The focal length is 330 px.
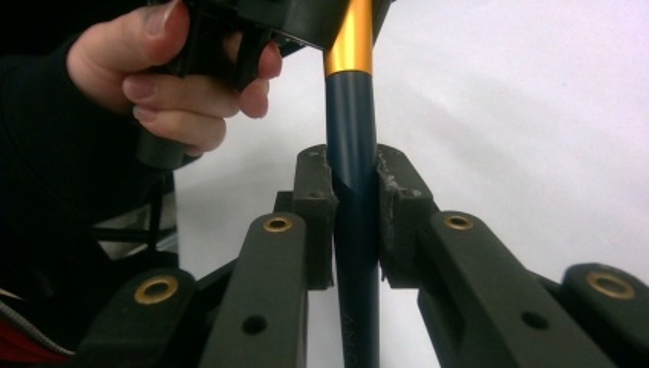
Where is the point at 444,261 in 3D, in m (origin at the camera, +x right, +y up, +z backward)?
(0.024, -0.015, -0.066)

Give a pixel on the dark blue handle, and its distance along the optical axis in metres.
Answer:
(352,190), 0.093 metres

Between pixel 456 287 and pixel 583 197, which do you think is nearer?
pixel 456 287

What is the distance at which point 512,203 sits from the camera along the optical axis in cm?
20.7

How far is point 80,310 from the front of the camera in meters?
0.294

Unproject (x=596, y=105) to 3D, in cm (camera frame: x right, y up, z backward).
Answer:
(19.6, 5.7, -23.7)

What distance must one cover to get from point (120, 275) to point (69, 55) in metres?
0.226

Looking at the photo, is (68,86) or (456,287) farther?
(68,86)

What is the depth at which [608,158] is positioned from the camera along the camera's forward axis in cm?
20.5

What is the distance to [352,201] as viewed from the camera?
0.304 ft

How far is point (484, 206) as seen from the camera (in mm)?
212

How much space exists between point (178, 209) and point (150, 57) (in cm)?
21.4

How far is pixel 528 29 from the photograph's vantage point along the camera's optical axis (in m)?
0.329

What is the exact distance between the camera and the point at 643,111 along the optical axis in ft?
0.722

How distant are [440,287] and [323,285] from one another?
28 mm

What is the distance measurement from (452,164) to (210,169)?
236mm

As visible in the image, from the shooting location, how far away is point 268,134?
0.353 m

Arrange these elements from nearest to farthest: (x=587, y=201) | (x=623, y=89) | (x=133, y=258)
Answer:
(x=587, y=201) < (x=623, y=89) < (x=133, y=258)
